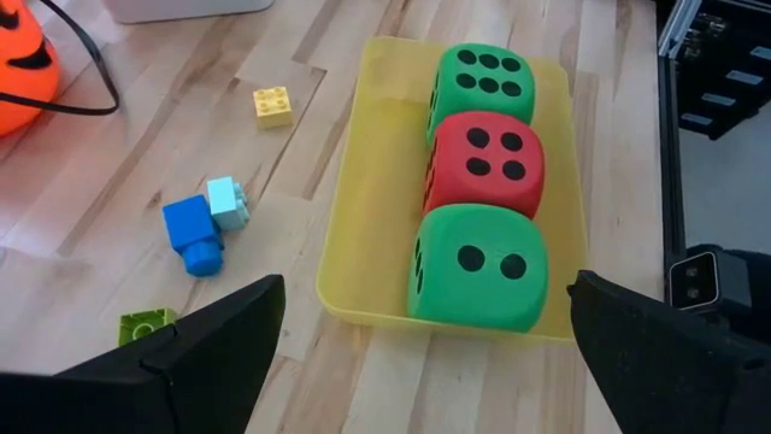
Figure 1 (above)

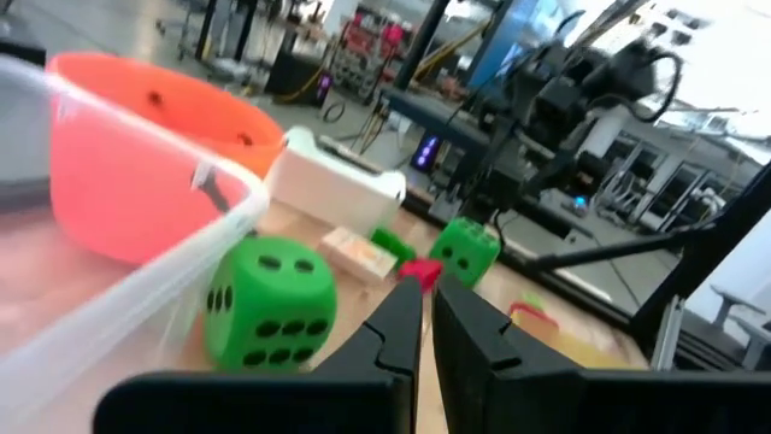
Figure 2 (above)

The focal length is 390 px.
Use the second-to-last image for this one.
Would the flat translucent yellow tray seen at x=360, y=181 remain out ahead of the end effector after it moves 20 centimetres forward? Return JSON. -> {"estimate": true}
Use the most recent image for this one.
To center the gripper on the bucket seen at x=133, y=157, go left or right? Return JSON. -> {"estimate": "left"}
